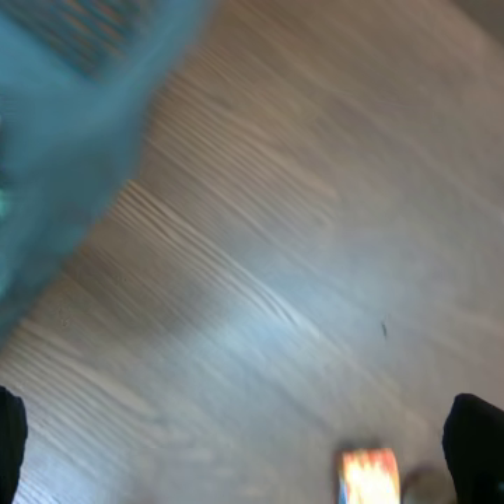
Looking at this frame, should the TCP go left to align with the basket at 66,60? Yep
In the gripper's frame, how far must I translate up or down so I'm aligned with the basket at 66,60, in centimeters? It's 4.8 centimeters up.
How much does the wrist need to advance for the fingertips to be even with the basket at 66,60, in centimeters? The basket at 66,60 is 37.8 centimeters ahead.
